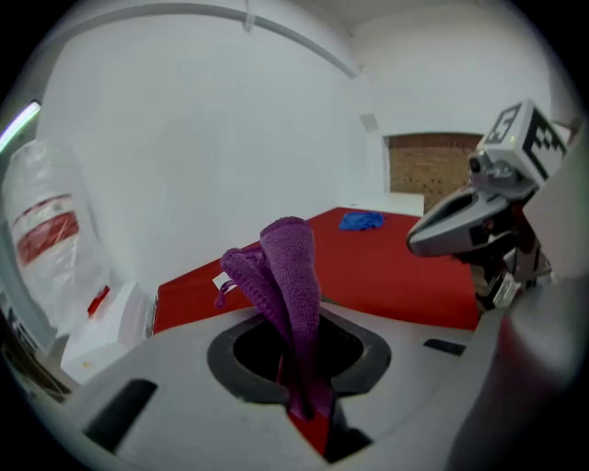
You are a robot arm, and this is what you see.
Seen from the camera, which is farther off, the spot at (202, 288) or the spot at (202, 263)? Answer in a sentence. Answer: Of the spot at (202, 288) and the spot at (202, 263), the one farther from the camera is the spot at (202, 263).
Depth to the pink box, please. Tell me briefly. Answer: This photo doesn't show any pink box.
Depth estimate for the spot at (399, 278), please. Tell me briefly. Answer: The depth at the spot at (399, 278) is 31.6 cm.
